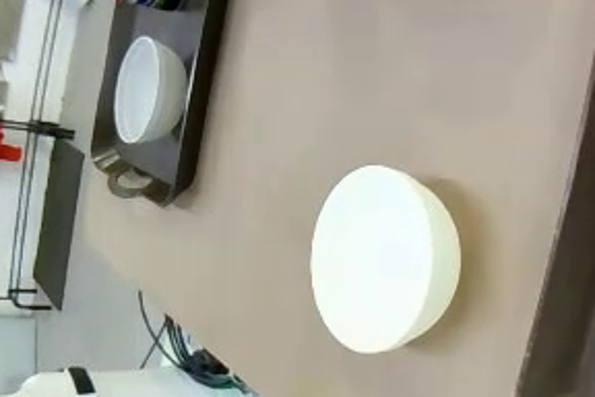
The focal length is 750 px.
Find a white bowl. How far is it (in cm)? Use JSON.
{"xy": [153, 75], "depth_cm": 73.9}
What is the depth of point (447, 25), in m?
0.472
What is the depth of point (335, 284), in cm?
47.5
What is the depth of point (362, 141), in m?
0.536
